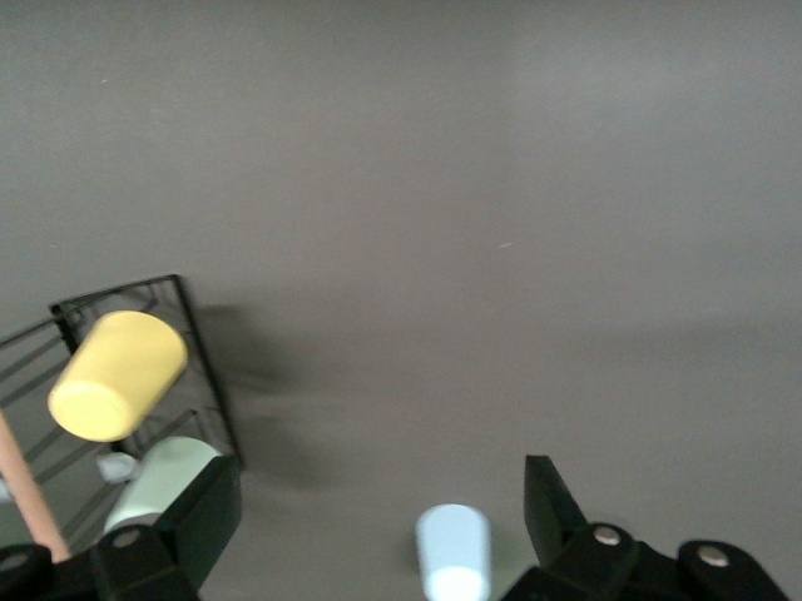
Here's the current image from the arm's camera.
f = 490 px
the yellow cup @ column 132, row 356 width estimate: 0.070 meters
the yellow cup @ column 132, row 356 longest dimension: 0.105 meters
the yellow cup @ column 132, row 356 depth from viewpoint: 0.377 meters
